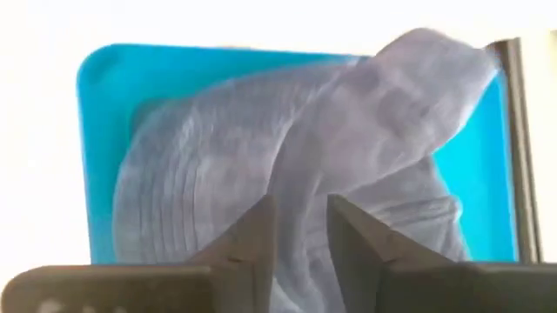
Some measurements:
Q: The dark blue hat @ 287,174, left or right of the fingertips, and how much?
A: 0.6 cm left
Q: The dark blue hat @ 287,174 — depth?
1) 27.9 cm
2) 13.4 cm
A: 2
